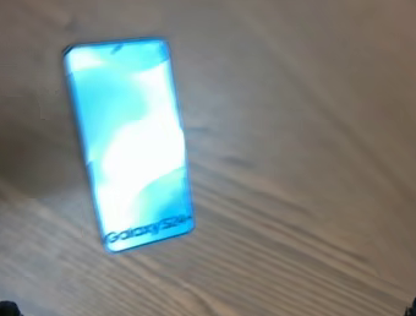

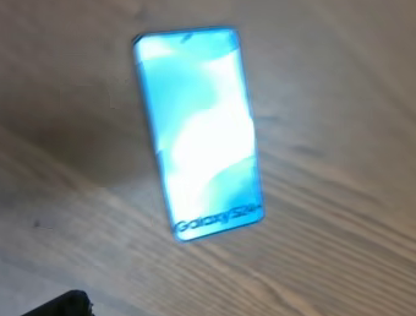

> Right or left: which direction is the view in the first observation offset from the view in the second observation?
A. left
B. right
B.
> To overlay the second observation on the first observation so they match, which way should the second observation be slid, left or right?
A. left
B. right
A.
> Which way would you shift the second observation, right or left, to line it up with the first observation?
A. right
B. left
B.
